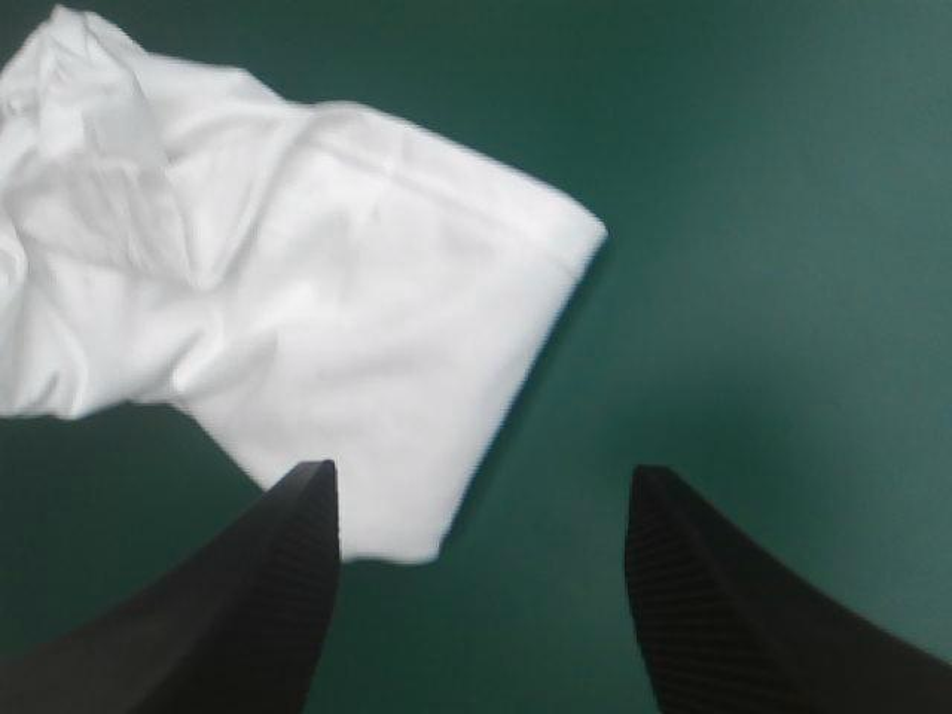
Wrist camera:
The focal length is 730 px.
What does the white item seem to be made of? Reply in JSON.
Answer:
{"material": "fabric"}
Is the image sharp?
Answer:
No, it looks somewhat soft and blurry.
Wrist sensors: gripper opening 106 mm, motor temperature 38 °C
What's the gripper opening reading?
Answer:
The gripper opening reads 106 mm.
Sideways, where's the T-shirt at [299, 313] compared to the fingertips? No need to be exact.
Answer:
The left-right offset of the T-shirt at [299, 313] with respect to the end effector is 7 centimeters to the left.
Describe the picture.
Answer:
A crumpled white cloth, possibly a garment, lies on a dark green surface, with two dark gripper fingers at the bottom of the view.
